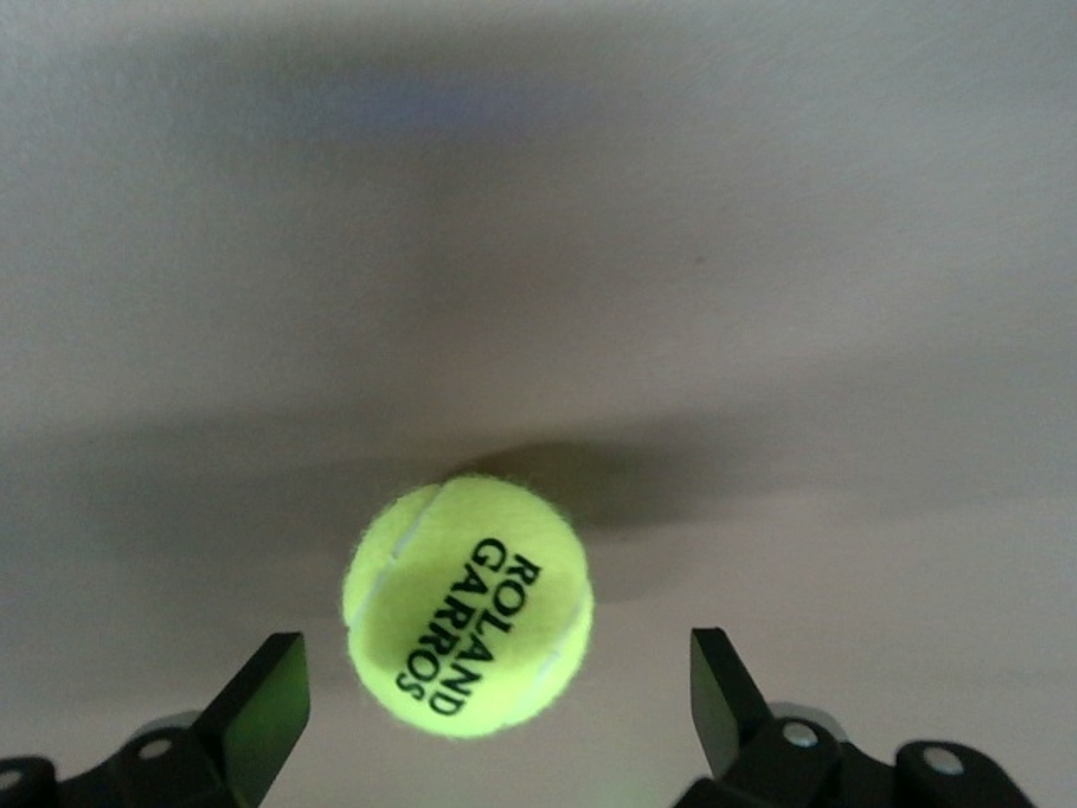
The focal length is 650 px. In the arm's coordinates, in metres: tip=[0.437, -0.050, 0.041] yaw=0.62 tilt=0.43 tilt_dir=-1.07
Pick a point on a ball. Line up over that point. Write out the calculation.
Ball: pixel (468, 603)
Spot straight below the gripper: (499, 643)
Error right in the picture ≈ -0.007 m
Error up in the picture ≈ 0.012 m
Picture right, in the arm's axes = (cos(yaw), sin(yaw)) = (cos(0.62), sin(0.62)) = (0.814, 0.581)
Picture up, in the arm's axes = (-sin(yaw), cos(yaw)) = (-0.581, 0.814)
Move = error right × picture right + error up × picture up = -0.007 × (0.814, 0.581) + 0.012 × (-0.581, 0.814) = (-0.013, 0.006) m
New position = tip + move = (0.437, -0.050) + (-0.013, 0.006) = (0.424, -0.044) m
Length of the move = √((-0.013)² + 0.006²) = 0.014 m
Lined up before the move (within 0.02 m)? 0.014 < 0.02, so yes
